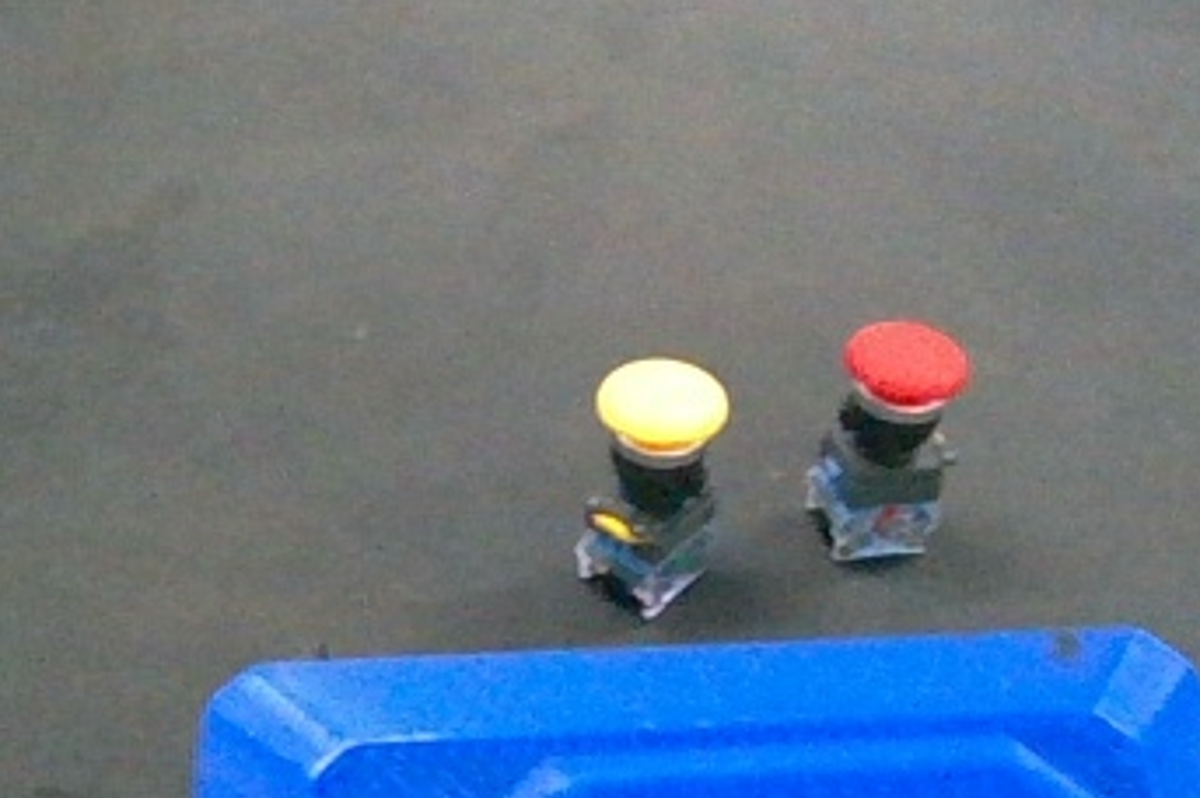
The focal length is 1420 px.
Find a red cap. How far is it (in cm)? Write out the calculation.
Location: (907, 369)
Edge pixels: (851, 371), (970, 371)
Span in the image = 970 - 851 = 119 px
Real span ≈ 3.8 cm
Depth = focal length · real span / span in the image = 1420 · 3.8 / 119 = 45.3 cm
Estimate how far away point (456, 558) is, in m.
0.48
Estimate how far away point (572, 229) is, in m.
0.68
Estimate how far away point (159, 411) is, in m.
0.55
